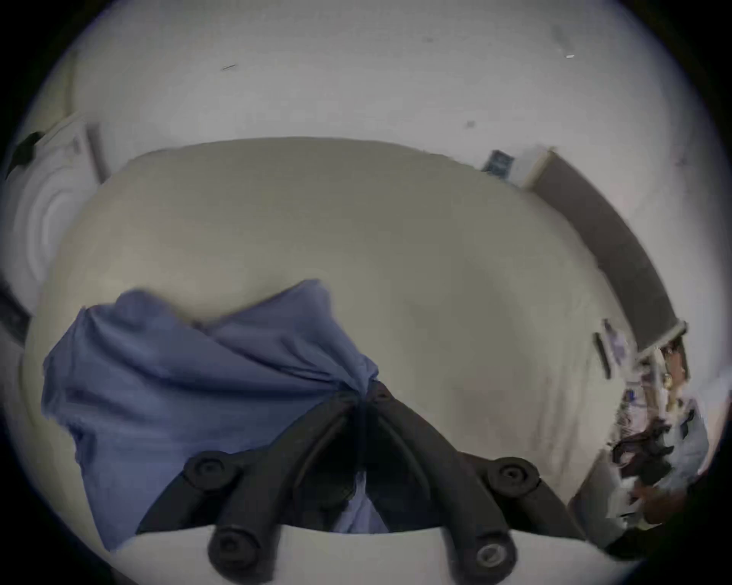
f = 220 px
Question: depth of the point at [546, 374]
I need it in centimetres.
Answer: 26.8 cm.

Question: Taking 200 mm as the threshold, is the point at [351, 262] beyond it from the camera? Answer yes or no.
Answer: Yes.

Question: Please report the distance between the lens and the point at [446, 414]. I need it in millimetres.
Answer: 203 mm.

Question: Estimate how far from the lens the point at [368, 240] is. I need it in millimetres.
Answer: 323 mm.

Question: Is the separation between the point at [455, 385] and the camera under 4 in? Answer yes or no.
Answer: No.

